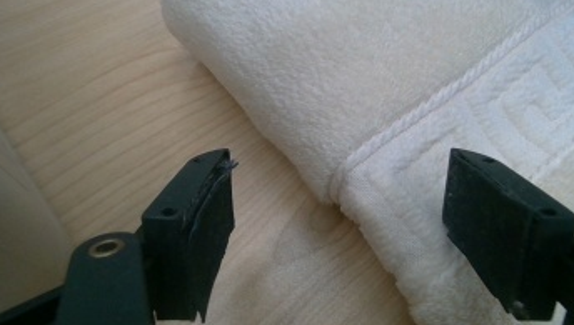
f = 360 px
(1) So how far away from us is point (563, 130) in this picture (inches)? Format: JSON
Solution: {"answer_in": 4.8}
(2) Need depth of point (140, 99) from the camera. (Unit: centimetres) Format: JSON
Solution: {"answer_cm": 18.0}
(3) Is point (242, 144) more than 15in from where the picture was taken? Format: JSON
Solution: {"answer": false}
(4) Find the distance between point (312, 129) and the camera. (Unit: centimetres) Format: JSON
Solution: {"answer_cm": 11.9}
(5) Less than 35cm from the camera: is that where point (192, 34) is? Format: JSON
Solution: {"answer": true}
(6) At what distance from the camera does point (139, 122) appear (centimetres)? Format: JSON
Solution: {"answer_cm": 17.3}
